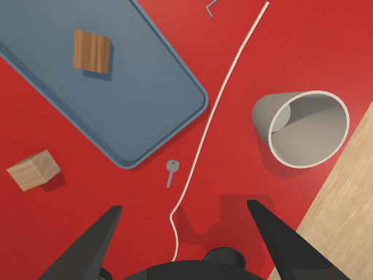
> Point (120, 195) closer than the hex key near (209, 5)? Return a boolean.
False
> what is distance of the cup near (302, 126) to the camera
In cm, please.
28.5
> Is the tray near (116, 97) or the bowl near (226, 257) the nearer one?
tray
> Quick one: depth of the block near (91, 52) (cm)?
25.5
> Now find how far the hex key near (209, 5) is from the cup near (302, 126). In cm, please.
21.0
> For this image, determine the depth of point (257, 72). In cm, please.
29.2
